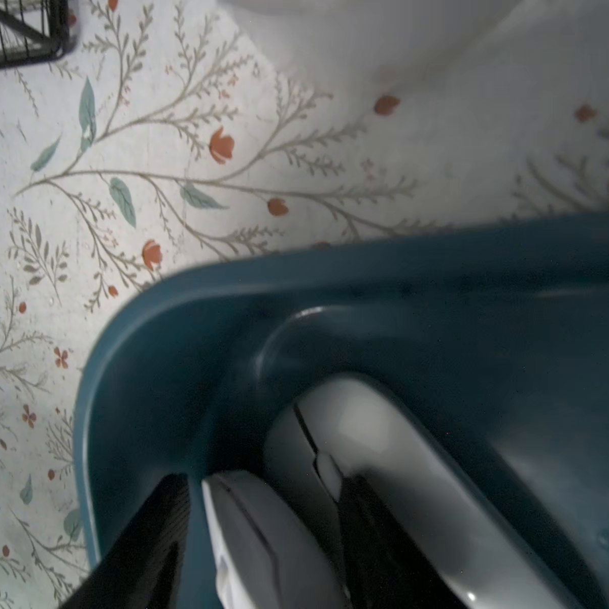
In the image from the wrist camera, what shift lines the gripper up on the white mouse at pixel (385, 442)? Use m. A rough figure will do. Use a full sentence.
The horizontal and vertical correction to target the white mouse at pixel (385, 442) is 0.03 meters right and 0.01 meters up.

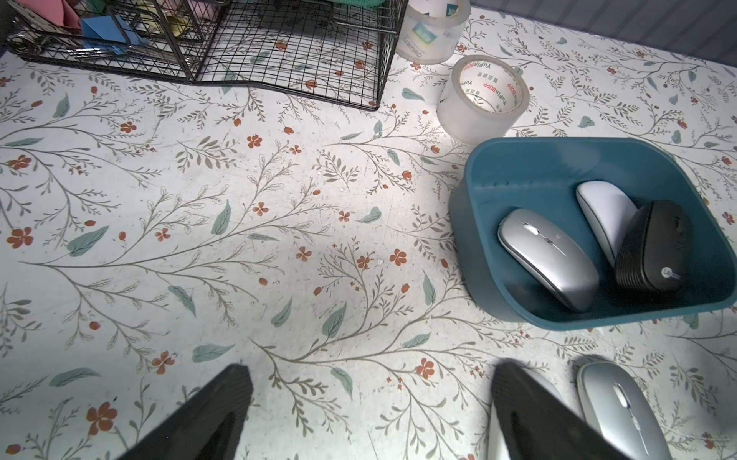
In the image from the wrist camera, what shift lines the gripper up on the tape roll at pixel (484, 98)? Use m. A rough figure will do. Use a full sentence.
The horizontal and vertical correction to target the tape roll at pixel (484, 98) is 0.16 meters right and 0.08 meters up.

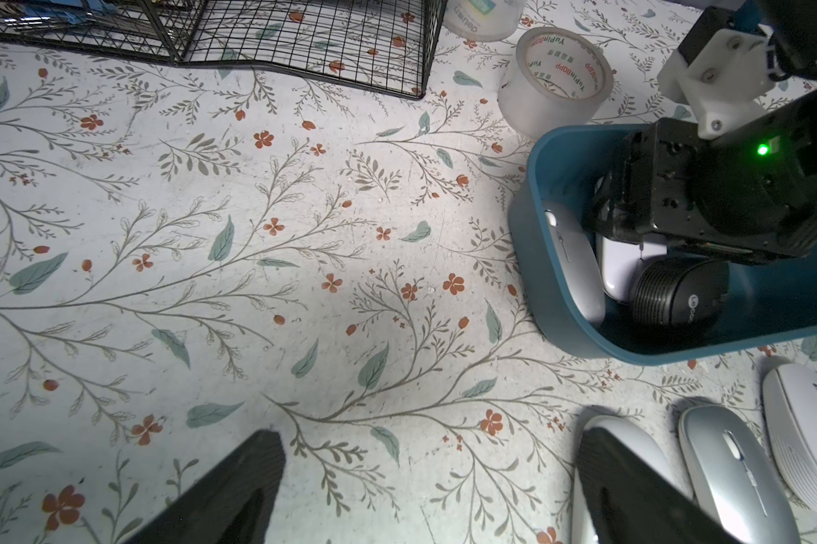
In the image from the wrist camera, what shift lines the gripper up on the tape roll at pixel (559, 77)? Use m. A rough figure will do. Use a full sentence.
The horizontal and vertical correction to target the tape roll at pixel (559, 77) is 0.14 meters right and 0.10 meters up.

